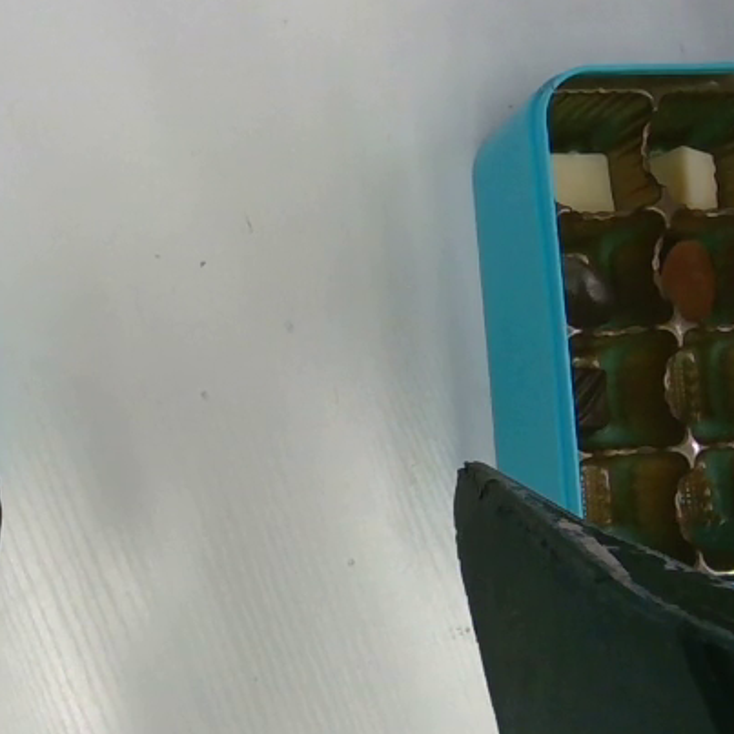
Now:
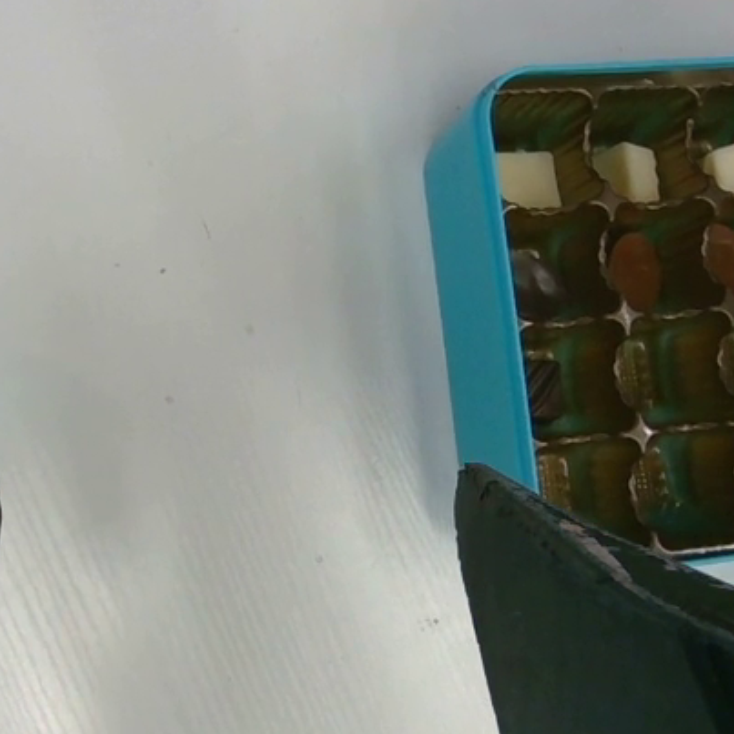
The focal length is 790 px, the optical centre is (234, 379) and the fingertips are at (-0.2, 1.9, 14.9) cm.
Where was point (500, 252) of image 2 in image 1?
[550, 255]
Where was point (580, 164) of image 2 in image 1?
[637, 168]
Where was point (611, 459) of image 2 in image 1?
[655, 473]
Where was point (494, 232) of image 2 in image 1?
[545, 235]
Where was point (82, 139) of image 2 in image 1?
[125, 128]
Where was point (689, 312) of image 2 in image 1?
out of view
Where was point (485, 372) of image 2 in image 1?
[529, 378]
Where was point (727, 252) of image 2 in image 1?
out of view
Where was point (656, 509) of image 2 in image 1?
[700, 525]
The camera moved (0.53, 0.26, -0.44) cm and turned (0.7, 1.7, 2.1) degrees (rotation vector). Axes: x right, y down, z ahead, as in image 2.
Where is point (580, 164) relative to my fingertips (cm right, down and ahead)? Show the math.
Same point in image 1: (637, 168)
Lens distortion: small
Without the rotation = (637, 168) rotated by (-0.7, -1.7, -2.1) degrees = (599, 167)
Parallax in x = 599 - 580 = 19 px
Pixels from centre = 599 - 234 = 365 px
Depth = (focal length * move right - pixels from centre * move ahead) / parallax = (790 * 0.53 - 365 * (-0.44)) / 19 = (418.7 - (-160.6)) / 19 = 579.3 / 19 = 30.5 cm
Right of the camera ~ 13.5 cm
Down from the camera ~ -8.4 cm
Offset = (right, down, depth) - fingertips = (13.5, -8.4, 30.5) - (-0.2, 1.9, 14.9) = (13.7, -10.3, 15.6) cm
Between the fingers? no
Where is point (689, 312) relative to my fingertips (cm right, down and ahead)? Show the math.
Same point in image 1: out of view, so can't triangulate
Estimated depth ~ 30.5 cm
Right of the camera = (x - centre x) * depth / focal length = (689 - 234) * 30.5 / 790 = 17.6 cm
Down from the camera = (y - centre y) * depth / focal length = (312 - 379) * 30.5 / 790 = -2.6 cm
Offset = (right, down, depth) - fingertips = (17.6, -2.6, 30.5) - (-0.2, 1.9, 14.9) = (17.8, -4.5, 15.6) cm
Between the fingers? no
